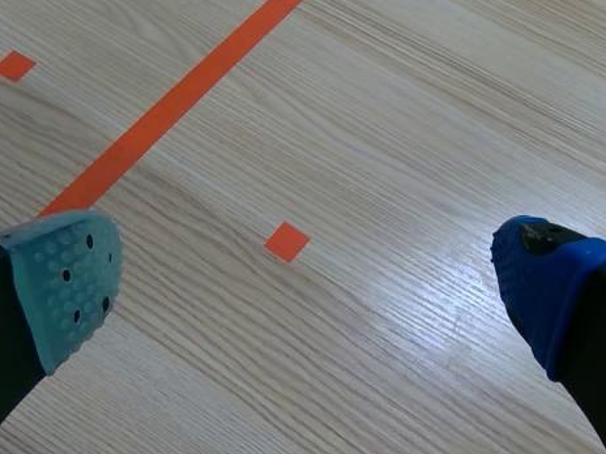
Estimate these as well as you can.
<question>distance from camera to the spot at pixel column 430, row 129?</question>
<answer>approximately 34.8cm</answer>
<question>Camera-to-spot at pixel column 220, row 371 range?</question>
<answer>approximately 27.7cm</answer>
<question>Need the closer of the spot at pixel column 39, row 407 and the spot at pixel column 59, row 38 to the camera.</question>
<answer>the spot at pixel column 39, row 407</answer>
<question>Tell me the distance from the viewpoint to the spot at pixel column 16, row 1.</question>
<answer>approximately 37.8cm</answer>
